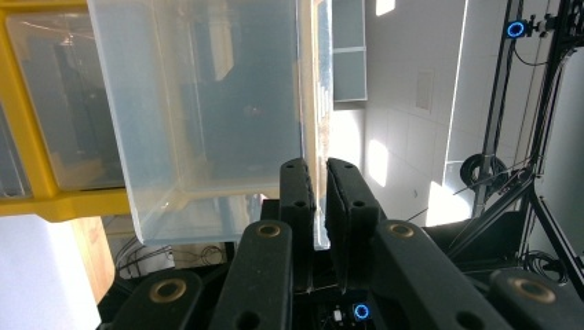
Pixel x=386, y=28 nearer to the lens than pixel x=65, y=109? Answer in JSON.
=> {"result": false}
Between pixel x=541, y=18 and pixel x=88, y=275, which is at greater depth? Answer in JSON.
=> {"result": "pixel x=541, y=18"}
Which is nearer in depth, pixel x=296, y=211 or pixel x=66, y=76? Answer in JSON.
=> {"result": "pixel x=296, y=211"}
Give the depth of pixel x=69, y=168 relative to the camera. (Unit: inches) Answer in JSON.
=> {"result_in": 8.0}
